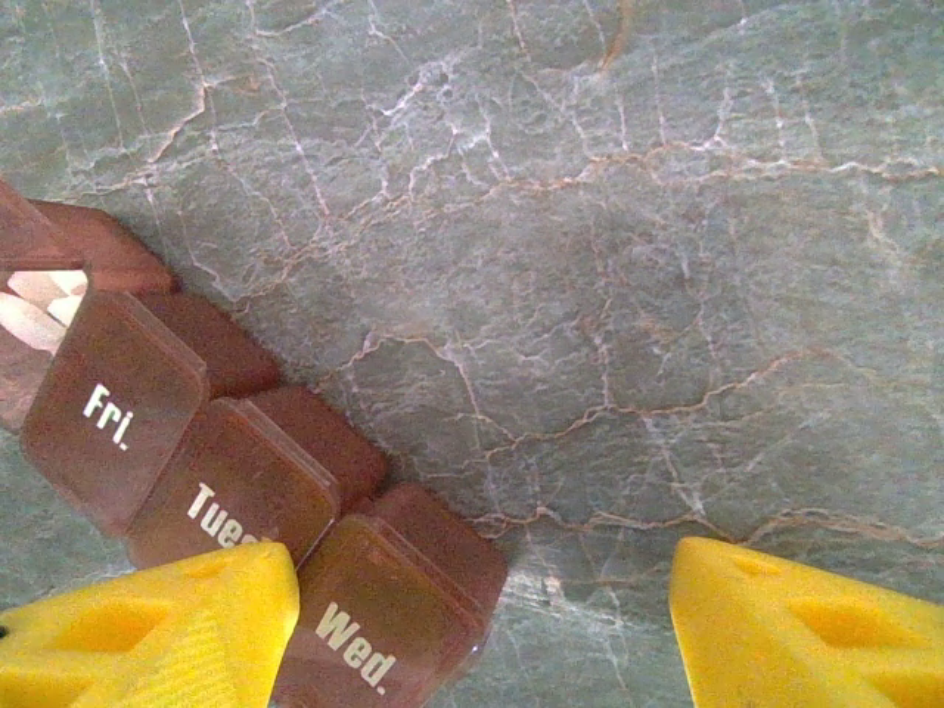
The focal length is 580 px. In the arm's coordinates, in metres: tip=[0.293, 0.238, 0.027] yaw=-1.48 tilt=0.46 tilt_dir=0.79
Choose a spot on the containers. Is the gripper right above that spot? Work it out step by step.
Containers: at (238, 488)
Going straight down, the gripper lands at: (480, 566)
Offset right in the image ≈ -0.037 m
Offset up in the image ≈ 0.012 m
Image right, in the arm's axes = (cos(yaw), sin(yaw)) = (cos(-1.48), sin(-1.48)) = (0.091, -0.996)
Image up, in the arm's axes = (-sin(yaw), cos(yaw)) = (0.996, 0.091)
Move = offset right × image right + offset up × image up = -0.037 × (0.091, -0.996) + 0.012 × (0.996, 0.091) = (0.009, 0.038) m
Target = tip + move = (0.293, 0.238) + (0.009, 0.038) = (0.302, 0.276) m
Distance to move = √(0.009² + 0.038²) = 0.039 m
Lined up (within 0.02 m)? 0.039 ≥ 0.02, so no
